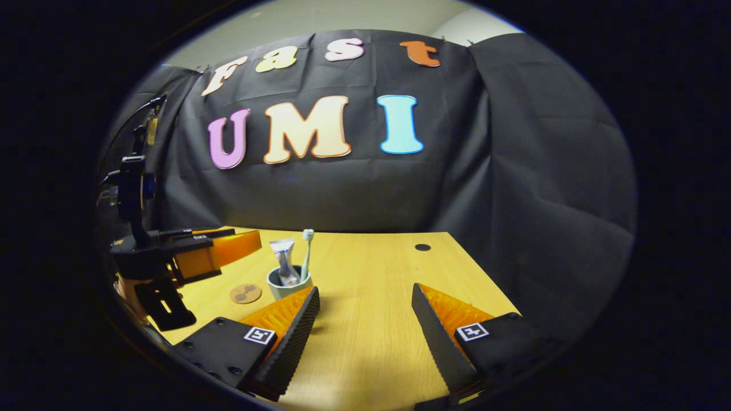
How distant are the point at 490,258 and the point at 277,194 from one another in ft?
3.43

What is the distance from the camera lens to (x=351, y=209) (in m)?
0.74

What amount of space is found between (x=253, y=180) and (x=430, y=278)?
2.605 ft

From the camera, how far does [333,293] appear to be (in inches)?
13.66

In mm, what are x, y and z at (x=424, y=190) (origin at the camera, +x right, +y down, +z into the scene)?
(246, -94, 719)

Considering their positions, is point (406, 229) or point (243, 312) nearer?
point (243, 312)

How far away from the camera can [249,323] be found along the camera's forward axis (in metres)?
0.07

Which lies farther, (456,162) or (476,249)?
(476,249)

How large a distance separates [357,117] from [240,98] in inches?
24.52

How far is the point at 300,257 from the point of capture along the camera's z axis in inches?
19.76

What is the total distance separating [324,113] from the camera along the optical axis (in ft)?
2.09

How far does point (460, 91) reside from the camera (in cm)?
56.0

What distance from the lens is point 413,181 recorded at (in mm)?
707

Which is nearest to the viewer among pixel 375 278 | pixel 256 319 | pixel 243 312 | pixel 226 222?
pixel 256 319

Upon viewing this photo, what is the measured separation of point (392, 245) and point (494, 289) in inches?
13.95

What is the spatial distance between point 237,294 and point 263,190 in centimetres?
54.7

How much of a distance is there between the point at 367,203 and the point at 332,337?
0.58 metres

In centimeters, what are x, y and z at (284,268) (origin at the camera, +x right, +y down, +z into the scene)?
(-13.6, 11.0, 27.6)

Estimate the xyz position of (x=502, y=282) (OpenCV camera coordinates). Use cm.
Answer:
(63.7, 37.7, 60.2)

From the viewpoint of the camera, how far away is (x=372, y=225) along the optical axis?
766 mm

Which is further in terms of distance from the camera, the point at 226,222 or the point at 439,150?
the point at 226,222

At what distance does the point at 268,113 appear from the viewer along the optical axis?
0.62 metres

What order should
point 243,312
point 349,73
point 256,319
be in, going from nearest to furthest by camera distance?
point 256,319 < point 243,312 < point 349,73
